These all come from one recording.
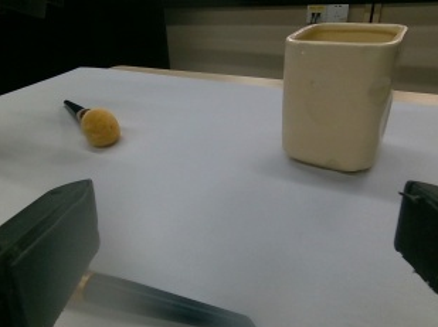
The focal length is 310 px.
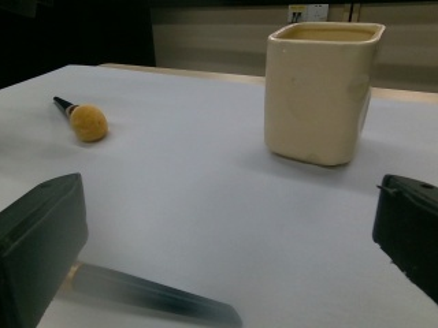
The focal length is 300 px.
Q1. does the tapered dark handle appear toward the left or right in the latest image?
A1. Left.

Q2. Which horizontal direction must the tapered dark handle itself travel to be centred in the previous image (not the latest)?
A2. Right.

